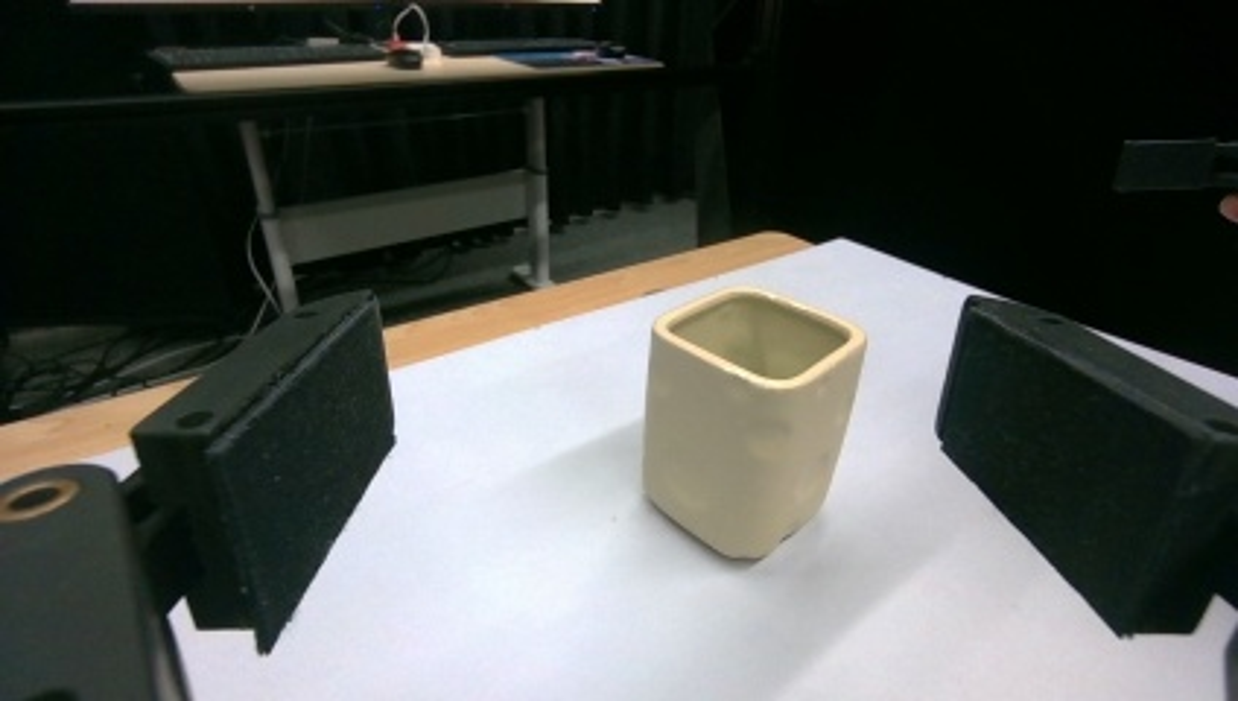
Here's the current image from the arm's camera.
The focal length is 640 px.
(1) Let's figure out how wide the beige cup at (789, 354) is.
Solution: Maybe 3.7 in.
